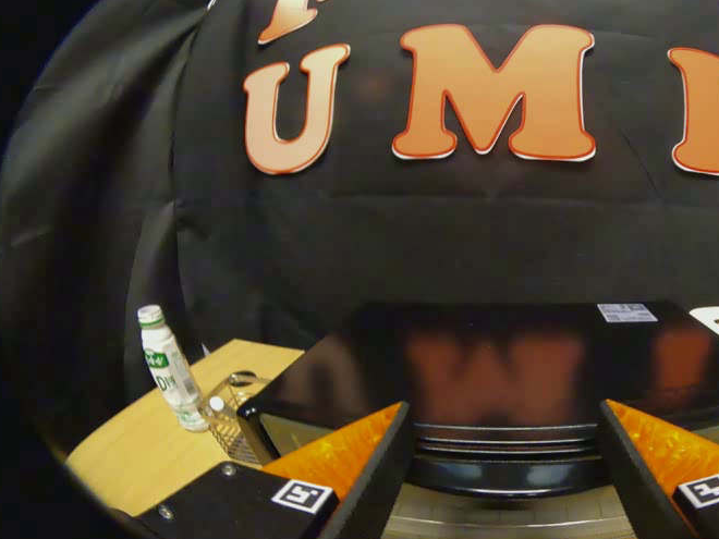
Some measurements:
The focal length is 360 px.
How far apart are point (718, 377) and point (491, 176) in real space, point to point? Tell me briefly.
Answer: ~47.9 cm
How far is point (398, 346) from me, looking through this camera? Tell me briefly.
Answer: That's 23.0 cm.
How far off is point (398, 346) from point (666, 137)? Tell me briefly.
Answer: That's roughly 56.5 cm.
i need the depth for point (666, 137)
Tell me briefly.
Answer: I'd estimate 37.8 cm.
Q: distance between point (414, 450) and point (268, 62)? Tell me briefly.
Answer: Approximately 84.6 cm.
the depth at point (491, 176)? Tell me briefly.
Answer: It's about 52.1 cm away.
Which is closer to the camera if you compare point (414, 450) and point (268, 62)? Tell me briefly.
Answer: The nearer one is point (414, 450).
